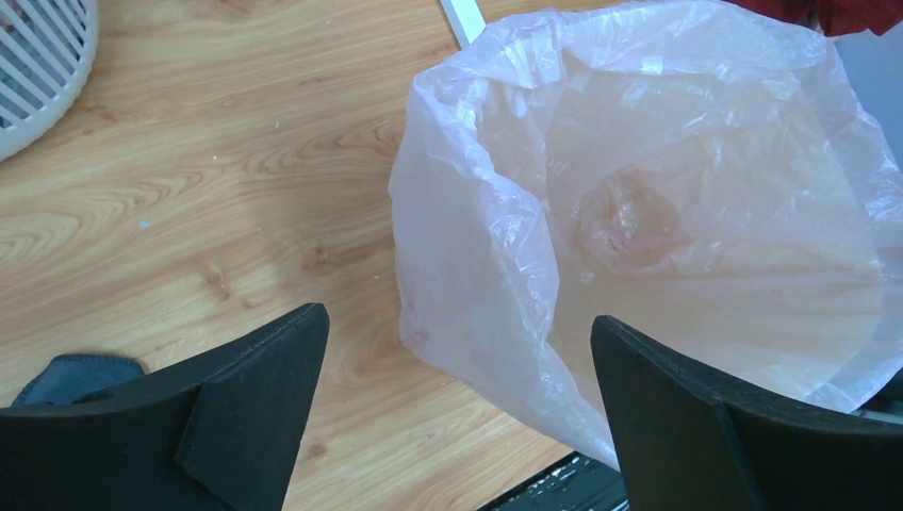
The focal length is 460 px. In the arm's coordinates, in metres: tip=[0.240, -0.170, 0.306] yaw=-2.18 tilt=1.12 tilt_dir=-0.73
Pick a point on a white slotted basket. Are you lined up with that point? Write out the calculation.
White slotted basket: at (48, 27)
Where the gripper would land if lowered vertically: (383, 348)
Error right in the picture ≈ -0.249 m
Error up in the picture ≈ 0.205 m
Picture right, in the arm's axes = (cos(yaw), sin(yaw)) = (cos(-2.18), sin(-2.18)) = (-0.572, -0.820)
Picture up, in the arm's axes = (-sin(yaw), cos(yaw)) = (0.820, -0.572)
Move = error right × picture right + error up × picture up = -0.249 × (-0.572, -0.820) + 0.205 × (0.820, -0.572) = (0.311, 0.087) m
Target = tip + move = (0.240, -0.170) + (0.311, 0.087) = (0.551, -0.083) m
Length of the move = √(0.311² + 0.087²) = 0.323 m
Lined up (within 0.02 m)? 0.323 ≥ 0.02, so no
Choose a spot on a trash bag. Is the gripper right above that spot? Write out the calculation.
Trash bag: at (647, 180)
Where the gripper would land if lowered vertically: (383, 348)
Error right in the picture ≈ 0.171 m
Error up in the picture ≈ 0.120 m
Picture right, in the arm's axes = (cos(yaw), sin(yaw)) = (cos(-2.18), sin(-2.18)) = (-0.572, -0.820)
Picture up, in the arm's axes = (-sin(yaw), cos(yaw)) = (0.820, -0.572)
Move = error right × picture right + error up × picture up = 0.171 × (-0.572, -0.820) + 0.120 × (0.820, -0.572) = (0.001, -0.209) m
Target = tip + move = (0.240, -0.170) + (0.001, -0.209) = (0.241, -0.379) m
Length of the move = √(0.001² + (-0.209)²) = 0.209 m
Lined up (within 0.02 m)? 0.209 ≥ 0.02, so no
